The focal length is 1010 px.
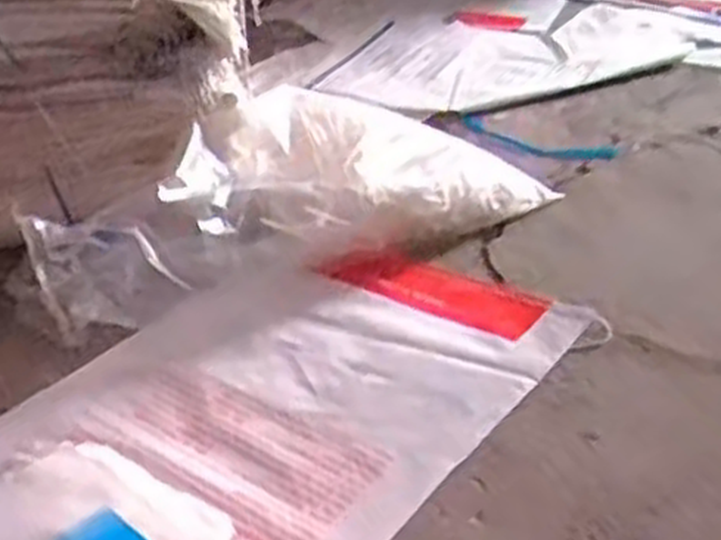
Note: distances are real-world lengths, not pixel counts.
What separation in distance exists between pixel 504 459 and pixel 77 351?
603 mm

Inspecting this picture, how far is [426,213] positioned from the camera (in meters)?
1.520

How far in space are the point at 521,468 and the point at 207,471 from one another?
35.3 cm

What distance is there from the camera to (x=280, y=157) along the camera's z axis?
153.6 cm

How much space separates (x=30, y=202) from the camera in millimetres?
1550

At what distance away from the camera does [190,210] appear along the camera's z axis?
137.6cm

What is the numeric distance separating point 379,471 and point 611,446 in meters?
0.275

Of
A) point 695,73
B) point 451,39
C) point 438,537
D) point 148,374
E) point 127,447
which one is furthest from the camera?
point 451,39

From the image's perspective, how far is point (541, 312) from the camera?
4.507 ft

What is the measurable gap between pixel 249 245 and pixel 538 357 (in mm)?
444

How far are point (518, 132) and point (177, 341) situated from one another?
2.879 feet

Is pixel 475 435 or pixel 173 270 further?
pixel 173 270

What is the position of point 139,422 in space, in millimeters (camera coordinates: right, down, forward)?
(-270, 186, 1229)

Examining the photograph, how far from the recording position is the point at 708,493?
3.732 ft

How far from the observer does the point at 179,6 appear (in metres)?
1.382

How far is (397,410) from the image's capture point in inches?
49.15

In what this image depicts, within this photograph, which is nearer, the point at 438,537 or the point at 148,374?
the point at 438,537

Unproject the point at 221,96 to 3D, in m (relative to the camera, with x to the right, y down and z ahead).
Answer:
(-0.211, -0.264, 1.520)

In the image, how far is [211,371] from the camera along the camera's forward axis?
1337 mm

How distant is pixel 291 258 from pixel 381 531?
0.510 m

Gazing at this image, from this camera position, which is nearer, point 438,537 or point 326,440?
point 438,537

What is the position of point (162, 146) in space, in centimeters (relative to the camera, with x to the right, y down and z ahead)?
(-29.7, -18.5, 149.4)

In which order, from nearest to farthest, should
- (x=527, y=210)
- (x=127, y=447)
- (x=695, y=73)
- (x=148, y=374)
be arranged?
(x=127, y=447) < (x=148, y=374) < (x=527, y=210) < (x=695, y=73)
